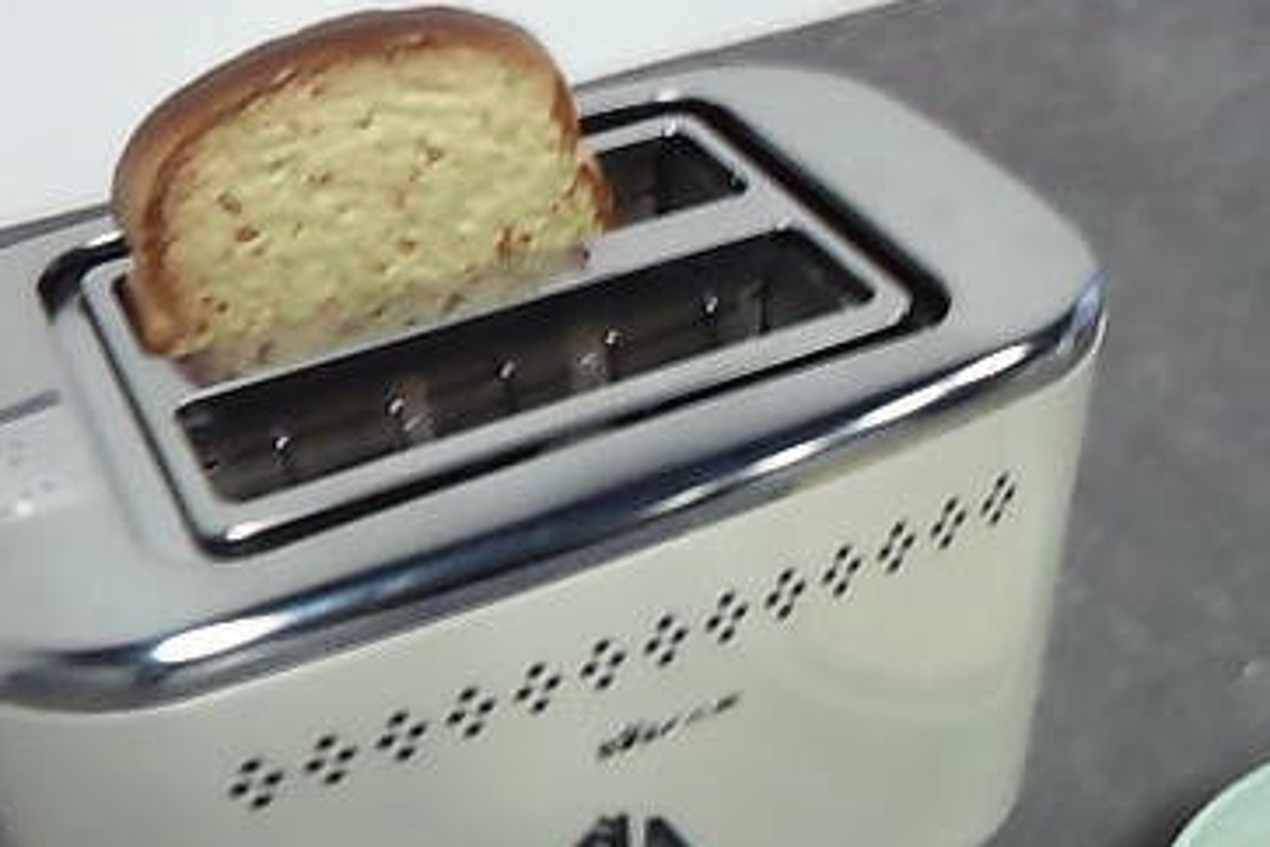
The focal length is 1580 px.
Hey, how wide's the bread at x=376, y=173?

Approximately 6.2 cm.

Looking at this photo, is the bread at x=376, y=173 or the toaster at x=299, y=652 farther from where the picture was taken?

The bread is further.

